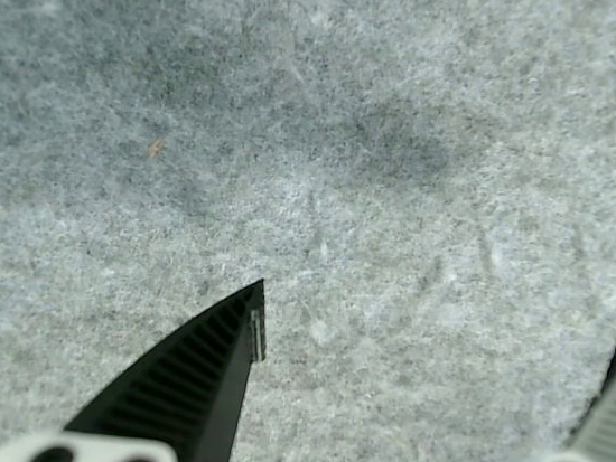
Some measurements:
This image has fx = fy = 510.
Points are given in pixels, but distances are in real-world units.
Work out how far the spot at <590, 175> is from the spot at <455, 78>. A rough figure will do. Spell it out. Two inches.
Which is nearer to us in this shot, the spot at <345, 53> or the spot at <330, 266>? The spot at <345, 53>.
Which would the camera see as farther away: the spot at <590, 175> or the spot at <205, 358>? The spot at <590, 175>.
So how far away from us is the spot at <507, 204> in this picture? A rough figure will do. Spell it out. Six inches.
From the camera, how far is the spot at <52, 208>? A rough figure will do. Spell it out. Five inches.
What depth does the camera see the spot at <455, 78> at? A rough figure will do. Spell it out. Five inches.
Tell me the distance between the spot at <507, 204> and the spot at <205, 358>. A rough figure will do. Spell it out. Four inches.
